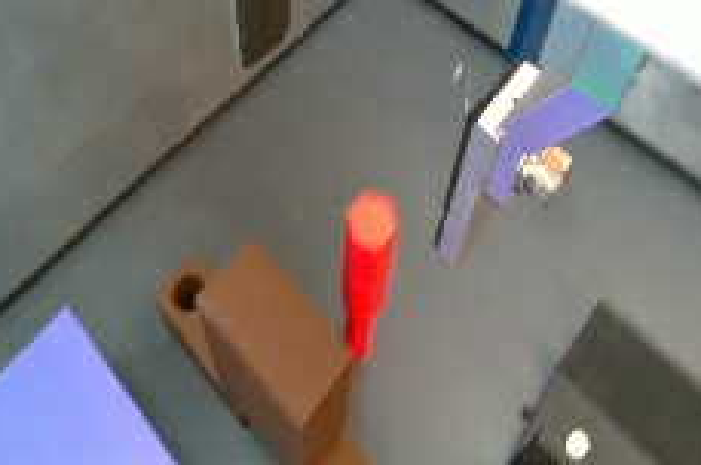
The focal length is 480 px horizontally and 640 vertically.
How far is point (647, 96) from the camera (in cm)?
36.2
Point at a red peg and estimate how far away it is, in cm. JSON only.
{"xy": [368, 240], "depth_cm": 20.8}
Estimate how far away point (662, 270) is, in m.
0.321
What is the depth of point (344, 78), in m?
0.401
